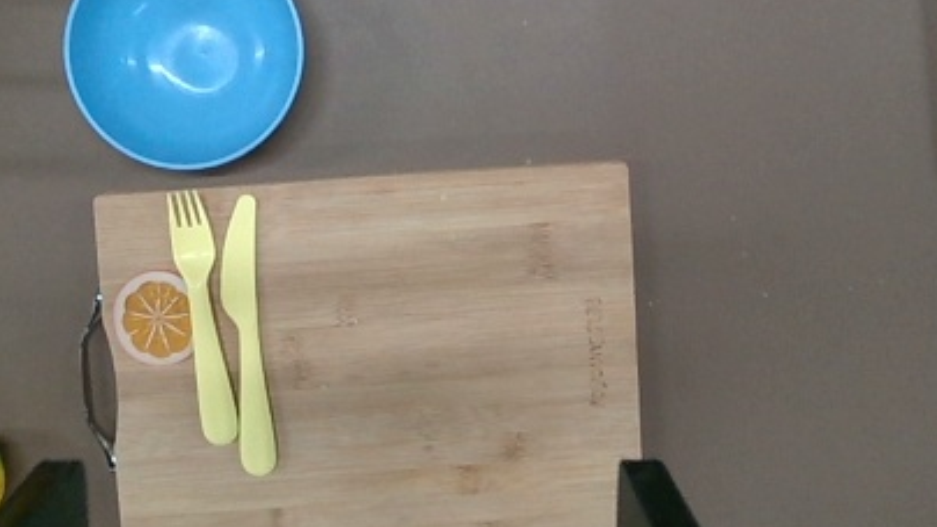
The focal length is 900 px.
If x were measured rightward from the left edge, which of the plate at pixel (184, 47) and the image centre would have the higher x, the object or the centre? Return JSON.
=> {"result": "the centre"}
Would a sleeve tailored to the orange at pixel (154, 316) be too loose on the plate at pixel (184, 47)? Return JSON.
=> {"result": "no"}
